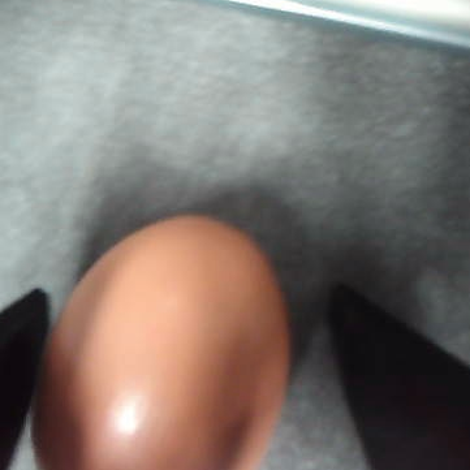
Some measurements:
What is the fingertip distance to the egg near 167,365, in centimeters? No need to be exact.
3 centimeters
